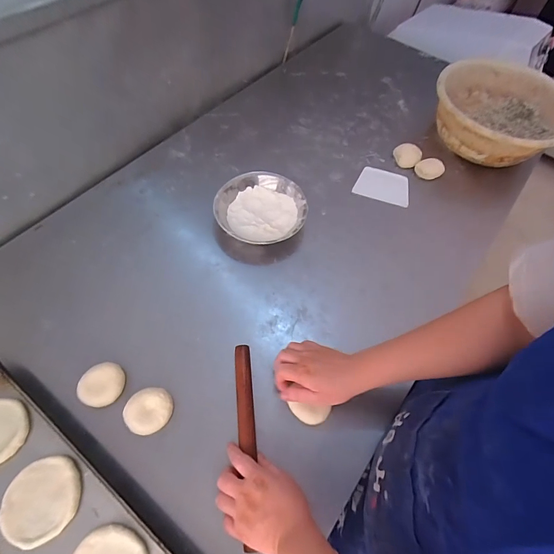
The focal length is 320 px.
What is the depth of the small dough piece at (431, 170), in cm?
81.0
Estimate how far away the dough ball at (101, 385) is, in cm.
53.4
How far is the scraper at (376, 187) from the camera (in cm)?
79.4
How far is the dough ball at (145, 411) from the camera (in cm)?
52.1
